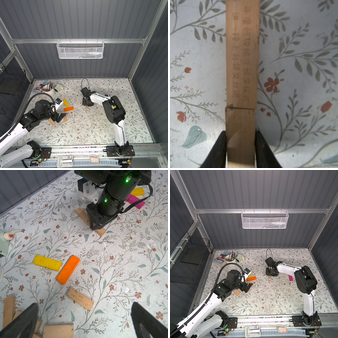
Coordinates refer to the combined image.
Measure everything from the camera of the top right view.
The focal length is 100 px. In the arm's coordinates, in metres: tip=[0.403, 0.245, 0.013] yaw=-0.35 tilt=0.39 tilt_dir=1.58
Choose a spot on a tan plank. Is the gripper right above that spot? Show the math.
Tan plank: pixel (240, 123)
Spot straight below the gripper: (242, 137)
Offset right in the image ≈ -0.001 m
Offset up in the image ≈ 0.019 m
Image right, in the arm's axes = (cos(yaw), sin(yaw)) = (cos(-0.35), sin(-0.35)) = (0.939, -0.343)
Image up, in the arm's axes = (-sin(yaw), cos(yaw)) = (0.343, 0.939)
Move = offset right × image right + offset up × image up = -0.001 × (0.939, -0.343) + 0.019 × (0.343, 0.939) = (0.006, 0.018) m
New position = tip + move = (0.403, 0.245) + (0.006, 0.018) = (0.409, 0.263) m
Distance to move = √(0.006² + 0.018²) = 0.019 m
Lined up (within 0.02 m)? 0.019 < 0.02, so yes
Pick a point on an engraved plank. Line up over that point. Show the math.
Engraved plank: pixel (242, 55)
Spot straight below the gripper: (242, 137)
Offset right in the image ≈ 0.002 m
Offset up in the image ≈ 0.069 m
Image right, in the arm's axes = (cos(yaw), sin(yaw)) = (cos(-0.35), sin(-0.35)) = (0.939, -0.343)
Image up, in the arm's axes = (-sin(yaw), cos(yaw)) = (0.343, 0.939)
Move = offset right × image right + offset up × image up = 0.002 × (0.939, -0.343) + 0.069 × (0.343, 0.939) = (0.026, 0.064) m
New position = tip + move = (0.403, 0.245) + (0.026, 0.064) = (0.429, 0.309) m
Distance to move = √(0.026² + 0.064²) = 0.069 m
Lined up before the move (within 0.02 m)? 0.069 ≥ 0.02, so no
